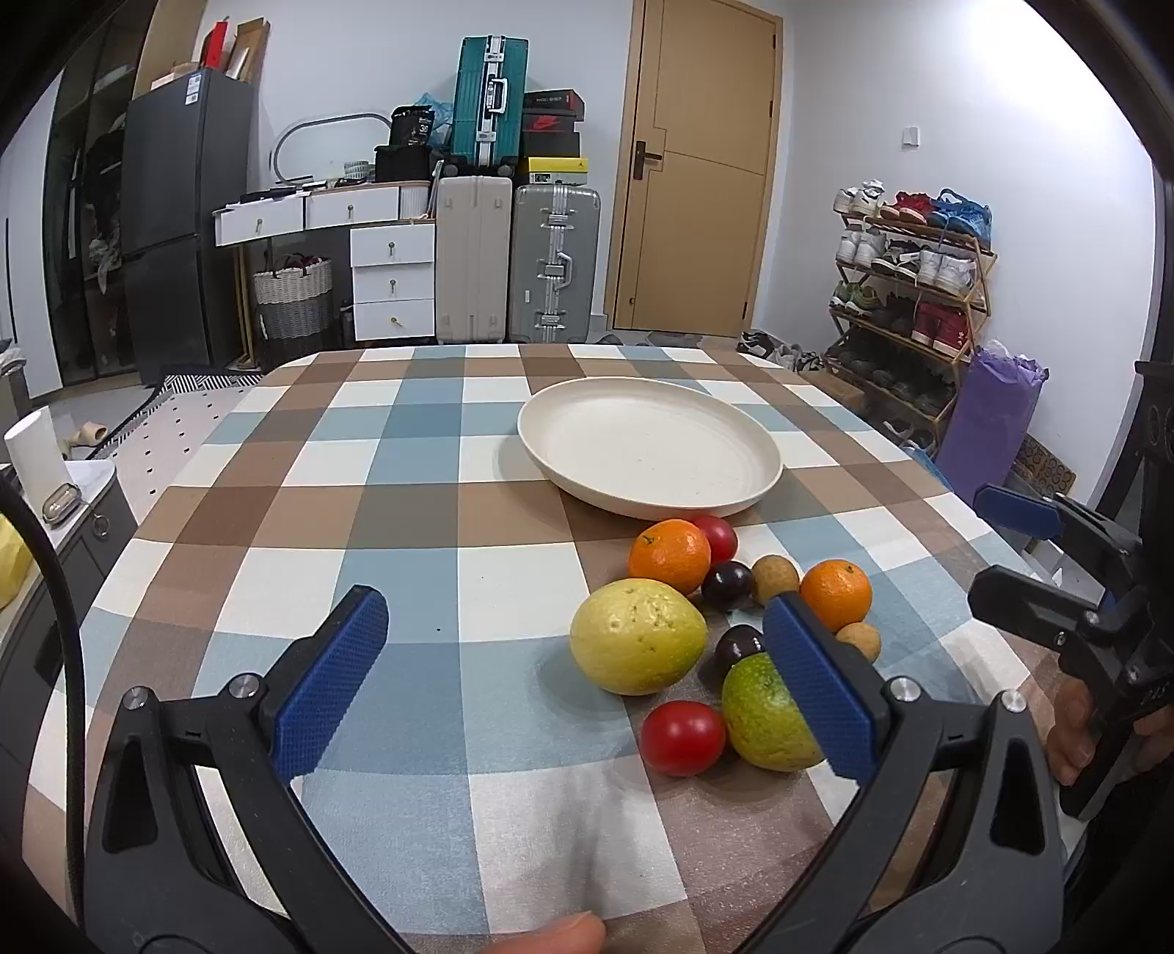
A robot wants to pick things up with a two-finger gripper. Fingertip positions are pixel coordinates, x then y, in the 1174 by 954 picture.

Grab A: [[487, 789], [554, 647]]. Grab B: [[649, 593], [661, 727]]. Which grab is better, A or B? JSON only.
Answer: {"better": "B", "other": "finger_hits_object"}

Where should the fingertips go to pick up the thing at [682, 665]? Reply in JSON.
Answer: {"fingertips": [[566, 610], [712, 688]]}

